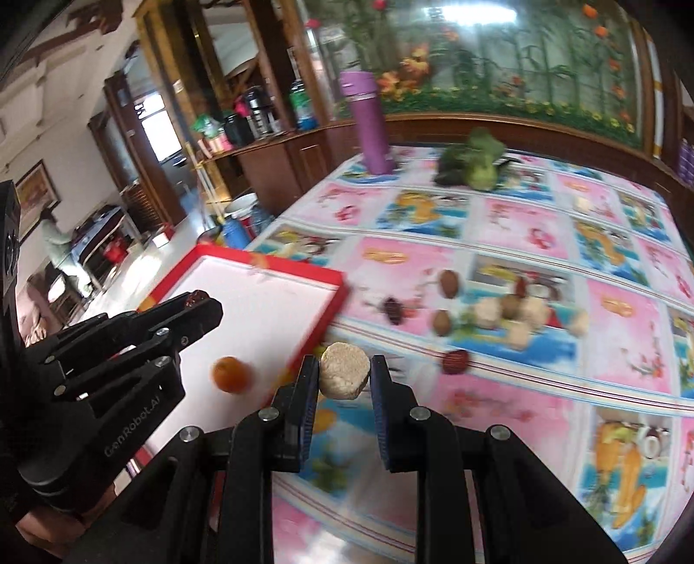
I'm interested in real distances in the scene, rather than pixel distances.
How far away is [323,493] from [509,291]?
242 mm

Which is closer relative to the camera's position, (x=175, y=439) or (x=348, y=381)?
(x=175, y=439)

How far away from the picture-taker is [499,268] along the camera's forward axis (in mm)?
253

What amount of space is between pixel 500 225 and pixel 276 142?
136.1 cm

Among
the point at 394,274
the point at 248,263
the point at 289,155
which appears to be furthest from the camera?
the point at 289,155

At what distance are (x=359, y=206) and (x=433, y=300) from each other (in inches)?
9.16

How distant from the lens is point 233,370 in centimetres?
20.5

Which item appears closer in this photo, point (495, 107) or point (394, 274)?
point (394, 274)

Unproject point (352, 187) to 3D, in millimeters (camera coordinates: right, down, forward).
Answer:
(17, -201, 480)

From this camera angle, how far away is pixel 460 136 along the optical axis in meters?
0.99

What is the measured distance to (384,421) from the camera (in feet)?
0.26

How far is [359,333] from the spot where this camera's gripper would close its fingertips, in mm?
114

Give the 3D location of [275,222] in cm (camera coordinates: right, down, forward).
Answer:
(-11.2, -11.6, 41.6)

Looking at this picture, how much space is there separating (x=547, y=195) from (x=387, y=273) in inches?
13.12

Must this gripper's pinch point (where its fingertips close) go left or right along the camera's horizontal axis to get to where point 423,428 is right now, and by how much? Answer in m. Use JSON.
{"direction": "right", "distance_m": 0.023}

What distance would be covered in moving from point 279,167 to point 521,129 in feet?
4.28

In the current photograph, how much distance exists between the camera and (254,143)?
4.558 ft

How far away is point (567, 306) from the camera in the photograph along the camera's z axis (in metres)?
0.20

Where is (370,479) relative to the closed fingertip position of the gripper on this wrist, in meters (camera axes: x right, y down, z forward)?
(0.017, 0.090, 0.020)

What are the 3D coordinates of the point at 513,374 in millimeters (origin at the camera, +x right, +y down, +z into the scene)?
(135, 64, 175)

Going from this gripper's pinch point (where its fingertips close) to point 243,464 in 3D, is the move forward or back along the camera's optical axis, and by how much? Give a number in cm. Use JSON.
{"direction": "back", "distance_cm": 7.3}

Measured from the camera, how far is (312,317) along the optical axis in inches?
10.42

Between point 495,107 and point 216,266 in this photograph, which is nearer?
point 216,266

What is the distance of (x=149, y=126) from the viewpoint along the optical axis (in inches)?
125.58

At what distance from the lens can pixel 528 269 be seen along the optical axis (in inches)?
9.47

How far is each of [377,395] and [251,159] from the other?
1.72 meters

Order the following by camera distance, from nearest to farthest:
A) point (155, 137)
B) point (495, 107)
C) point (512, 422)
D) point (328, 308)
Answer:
point (512, 422) → point (328, 308) → point (495, 107) → point (155, 137)
